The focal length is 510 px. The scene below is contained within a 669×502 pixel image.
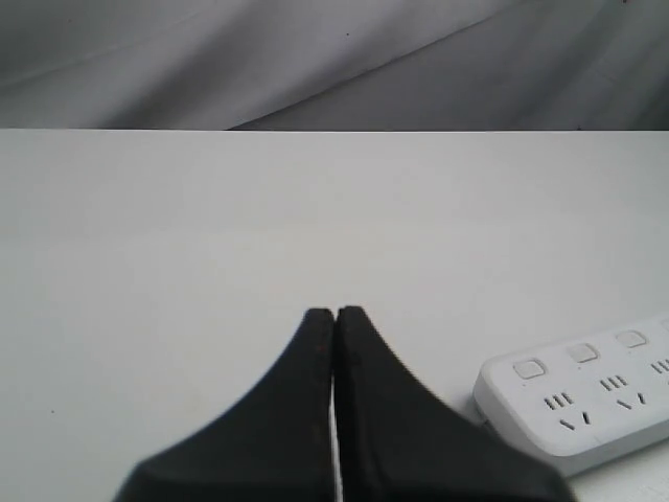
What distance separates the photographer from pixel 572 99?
104.7 cm

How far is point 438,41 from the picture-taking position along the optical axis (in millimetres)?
924

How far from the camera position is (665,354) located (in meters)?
0.331

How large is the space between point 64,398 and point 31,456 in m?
0.039

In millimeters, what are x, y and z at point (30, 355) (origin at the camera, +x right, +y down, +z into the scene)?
(-202, 85, 348)

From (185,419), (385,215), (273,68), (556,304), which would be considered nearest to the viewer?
(185,419)

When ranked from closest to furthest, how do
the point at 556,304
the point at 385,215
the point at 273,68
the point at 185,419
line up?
the point at 185,419
the point at 556,304
the point at 385,215
the point at 273,68

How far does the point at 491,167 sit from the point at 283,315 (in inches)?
14.10

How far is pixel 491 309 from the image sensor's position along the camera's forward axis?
1.337 feet

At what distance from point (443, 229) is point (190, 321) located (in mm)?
256

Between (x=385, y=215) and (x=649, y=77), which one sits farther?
(x=649, y=77)

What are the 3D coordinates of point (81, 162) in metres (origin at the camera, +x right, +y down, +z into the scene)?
(-0.286, -0.074, 0.590)

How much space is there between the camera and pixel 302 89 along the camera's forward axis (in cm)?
89.7

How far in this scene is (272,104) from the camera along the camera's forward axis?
2.934 ft

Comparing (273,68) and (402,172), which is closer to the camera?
(402,172)

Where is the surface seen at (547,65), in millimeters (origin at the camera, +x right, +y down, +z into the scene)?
(413, -313, 999)

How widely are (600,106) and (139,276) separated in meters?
0.989

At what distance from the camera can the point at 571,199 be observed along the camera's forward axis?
1.865 feet

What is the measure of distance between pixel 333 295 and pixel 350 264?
0.046 metres

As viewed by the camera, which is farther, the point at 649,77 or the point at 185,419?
the point at 649,77

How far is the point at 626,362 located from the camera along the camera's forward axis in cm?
32.5

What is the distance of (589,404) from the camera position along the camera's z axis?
0.974ft

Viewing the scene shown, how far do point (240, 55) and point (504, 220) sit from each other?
51.7cm
